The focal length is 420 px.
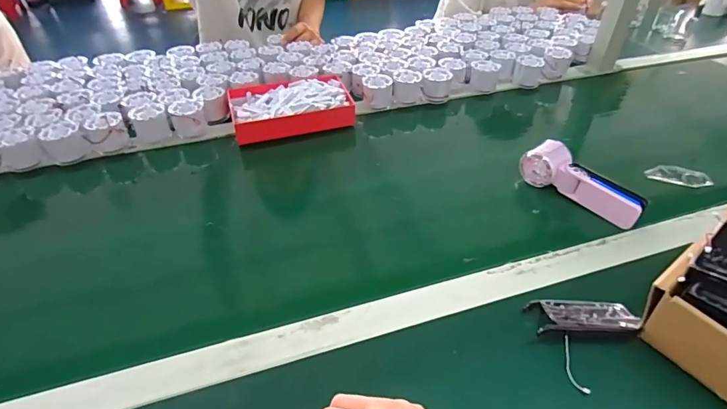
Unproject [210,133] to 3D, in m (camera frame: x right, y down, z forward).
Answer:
(-0.266, -0.124, 0.722)

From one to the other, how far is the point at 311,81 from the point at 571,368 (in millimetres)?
609

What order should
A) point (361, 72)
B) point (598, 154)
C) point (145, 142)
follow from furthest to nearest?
point (598, 154) → point (361, 72) → point (145, 142)

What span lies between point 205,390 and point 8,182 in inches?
21.55

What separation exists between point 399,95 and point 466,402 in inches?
22.05

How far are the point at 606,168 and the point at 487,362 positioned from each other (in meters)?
0.861

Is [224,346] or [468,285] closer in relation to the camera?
[224,346]

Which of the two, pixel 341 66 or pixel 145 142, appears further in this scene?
pixel 341 66

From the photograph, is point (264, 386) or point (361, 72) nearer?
point (264, 386)

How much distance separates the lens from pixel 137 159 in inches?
28.56

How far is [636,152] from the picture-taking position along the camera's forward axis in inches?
40.82

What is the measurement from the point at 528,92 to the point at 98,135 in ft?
2.679

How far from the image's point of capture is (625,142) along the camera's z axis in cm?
103.7

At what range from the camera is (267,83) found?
816mm

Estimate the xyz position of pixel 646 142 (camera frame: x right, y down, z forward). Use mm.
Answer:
(699, -155, 1026)

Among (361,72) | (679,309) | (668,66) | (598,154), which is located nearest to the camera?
(679,309)

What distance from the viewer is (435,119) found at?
0.846 m

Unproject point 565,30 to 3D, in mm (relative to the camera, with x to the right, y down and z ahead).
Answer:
(483, -418, 979)

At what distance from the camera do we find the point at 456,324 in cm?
44.6

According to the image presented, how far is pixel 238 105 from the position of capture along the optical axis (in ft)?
2.453

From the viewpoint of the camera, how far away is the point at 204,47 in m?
0.912

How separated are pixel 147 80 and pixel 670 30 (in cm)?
130.8

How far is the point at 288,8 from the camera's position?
1.104 m
